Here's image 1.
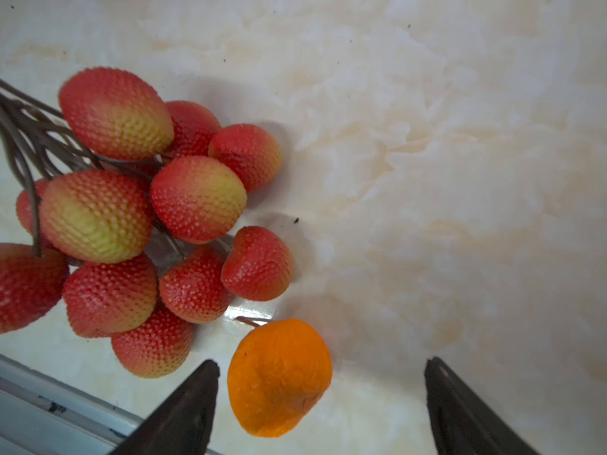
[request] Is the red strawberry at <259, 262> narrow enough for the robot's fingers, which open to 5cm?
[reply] Yes.
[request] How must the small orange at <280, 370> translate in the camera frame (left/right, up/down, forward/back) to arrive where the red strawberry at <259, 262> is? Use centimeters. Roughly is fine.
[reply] 1 to the left / 4 up / 1 forward
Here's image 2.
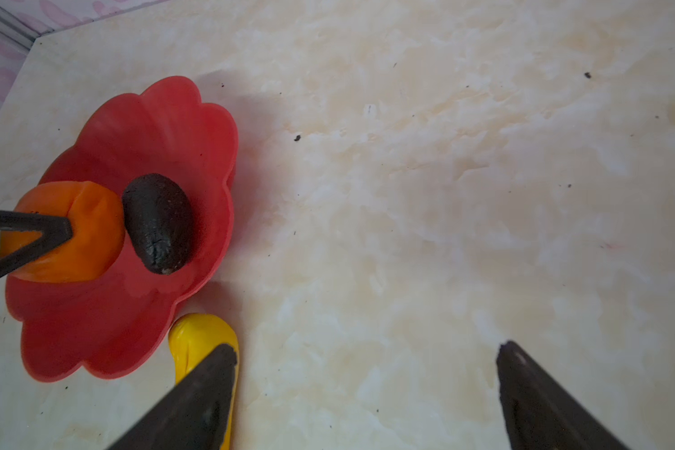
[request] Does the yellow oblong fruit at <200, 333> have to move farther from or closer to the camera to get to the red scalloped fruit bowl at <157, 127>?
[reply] farther
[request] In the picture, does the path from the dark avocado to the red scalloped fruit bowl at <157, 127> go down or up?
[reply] up
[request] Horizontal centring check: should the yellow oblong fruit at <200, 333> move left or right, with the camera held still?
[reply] right
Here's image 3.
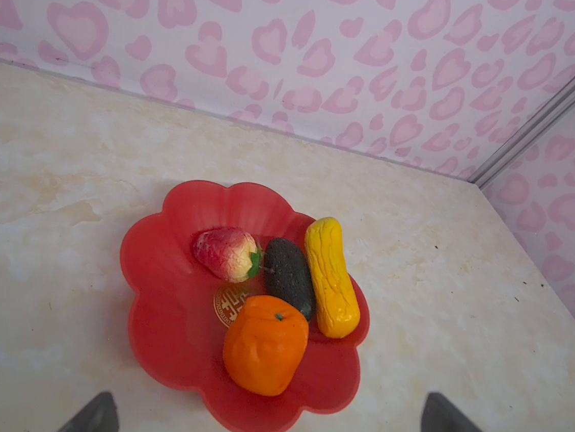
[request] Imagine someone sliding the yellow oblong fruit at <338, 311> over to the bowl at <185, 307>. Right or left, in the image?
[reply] left
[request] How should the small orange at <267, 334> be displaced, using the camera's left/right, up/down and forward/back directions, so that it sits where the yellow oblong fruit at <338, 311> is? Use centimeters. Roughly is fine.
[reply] 7 to the right / 0 up / 6 forward
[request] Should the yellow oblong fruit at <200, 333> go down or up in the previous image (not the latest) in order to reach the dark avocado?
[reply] up
